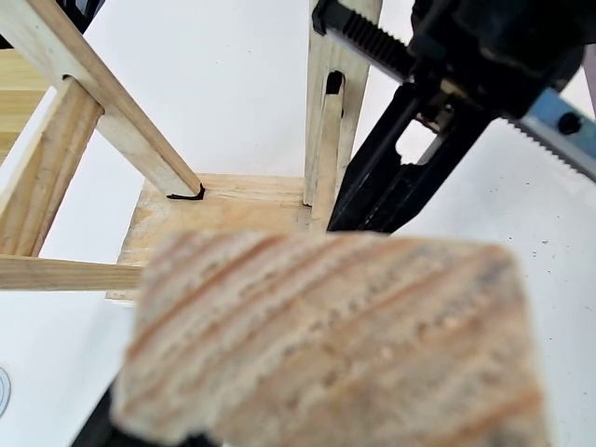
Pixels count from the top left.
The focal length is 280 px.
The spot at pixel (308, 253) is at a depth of 0.062 m.
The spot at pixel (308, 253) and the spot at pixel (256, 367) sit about 0.025 m from each other.
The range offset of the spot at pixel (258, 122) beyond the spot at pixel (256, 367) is 0.267 m.
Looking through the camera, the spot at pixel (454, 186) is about 0.276 m away.
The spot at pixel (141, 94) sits 0.342 m from the camera.
